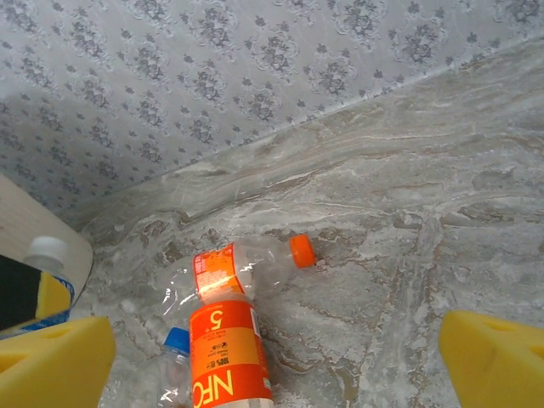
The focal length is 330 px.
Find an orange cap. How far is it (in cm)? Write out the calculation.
Position in the image: (301, 246)
Edges: (297, 236), (307, 266)
Apparent size = sqrt((307 - 297)^2 + (266 - 236)^2) = 32 px
Real size: about 2.9 cm
Distance = focal length * real size / apparent size = 330 * 2.9 / 32 = 29.9 cm
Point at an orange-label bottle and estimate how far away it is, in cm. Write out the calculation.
Position in the image: (229, 371)
Edges: (191, 358), (262, 347)
Apparent size = sqrt((262 - 191)^2 + (358 - 347)^2) = 72 px
Real size: about 5.5 cm
Distance = focal length * real size / apparent size = 330 * 5.5 / 72 = 25.2 cm
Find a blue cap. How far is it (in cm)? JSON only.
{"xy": [176, 340], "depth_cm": 28.7}
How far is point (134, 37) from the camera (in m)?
0.449
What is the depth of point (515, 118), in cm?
32.2
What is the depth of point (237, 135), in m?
0.558
